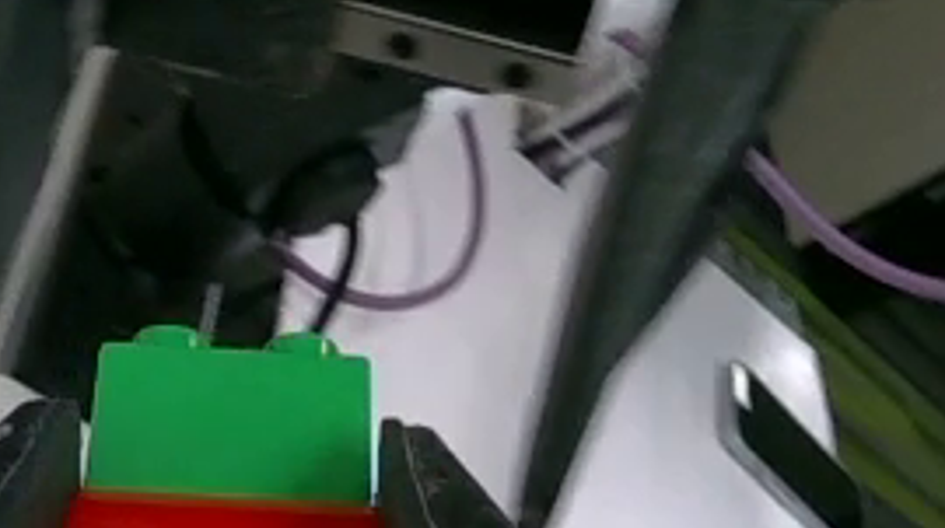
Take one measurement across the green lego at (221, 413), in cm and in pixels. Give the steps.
Physical size: about 3.0 cm
Edges: (97, 406), (373, 423)
Size in the image = sqrt((373 - 97)^2 + (423 - 406)^2) = 277 px
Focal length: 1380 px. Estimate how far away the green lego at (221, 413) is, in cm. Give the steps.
Distance from the camera = focal length * physical size / size in the image = 1380 * 3.0 / 277 = 14.9 cm
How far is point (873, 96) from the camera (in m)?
3.267
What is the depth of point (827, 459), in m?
0.937
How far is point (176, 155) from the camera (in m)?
0.511
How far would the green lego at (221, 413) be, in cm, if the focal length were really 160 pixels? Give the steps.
Distance from the camera = focal length * physical size / size in the image = 160 * 3.0 / 277 = 1.7 cm
